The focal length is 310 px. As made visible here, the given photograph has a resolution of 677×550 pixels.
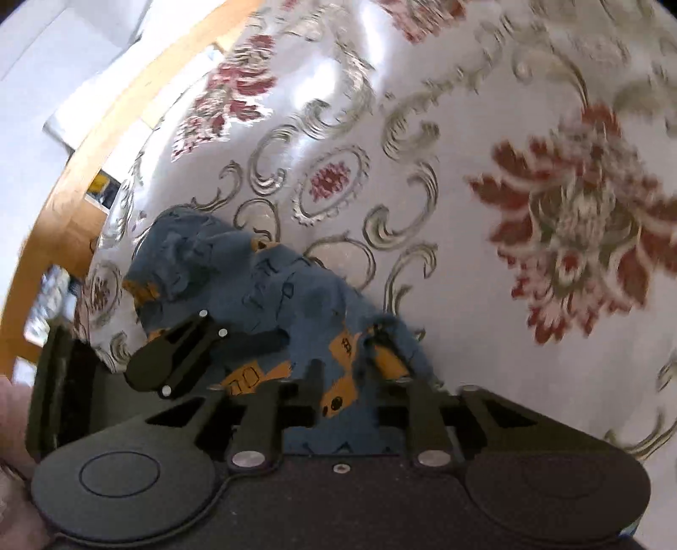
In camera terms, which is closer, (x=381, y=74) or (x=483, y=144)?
(x=483, y=144)

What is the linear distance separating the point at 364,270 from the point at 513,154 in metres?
0.142

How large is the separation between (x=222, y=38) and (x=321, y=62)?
0.969 feet

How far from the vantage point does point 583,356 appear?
0.413ft

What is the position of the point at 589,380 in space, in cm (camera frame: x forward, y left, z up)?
(11.9, -12.5, -4.5)

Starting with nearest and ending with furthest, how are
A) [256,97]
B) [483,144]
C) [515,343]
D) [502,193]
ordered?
[515,343] → [502,193] → [483,144] → [256,97]

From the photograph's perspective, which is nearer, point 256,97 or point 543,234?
point 543,234

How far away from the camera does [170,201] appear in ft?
1.011

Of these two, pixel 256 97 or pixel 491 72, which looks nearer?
pixel 491 72

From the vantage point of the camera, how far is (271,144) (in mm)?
295

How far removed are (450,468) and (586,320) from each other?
0.449 feet

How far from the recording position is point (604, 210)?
13.7 cm

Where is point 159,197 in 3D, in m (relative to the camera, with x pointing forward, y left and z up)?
(0.314, 0.215, 0.110)

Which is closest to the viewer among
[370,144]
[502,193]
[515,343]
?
[515,343]

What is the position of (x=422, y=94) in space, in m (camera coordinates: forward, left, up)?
(0.250, -0.075, 0.186)

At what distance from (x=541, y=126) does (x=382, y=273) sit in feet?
0.573

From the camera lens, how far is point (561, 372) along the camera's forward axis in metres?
0.130

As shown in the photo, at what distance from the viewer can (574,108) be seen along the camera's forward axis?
16.8cm

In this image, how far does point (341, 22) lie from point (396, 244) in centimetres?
28.8

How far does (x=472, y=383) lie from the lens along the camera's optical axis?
0.506 ft

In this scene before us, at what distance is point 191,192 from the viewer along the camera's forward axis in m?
0.301

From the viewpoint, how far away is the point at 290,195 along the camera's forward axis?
0.915 ft

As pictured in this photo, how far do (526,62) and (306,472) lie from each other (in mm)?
308
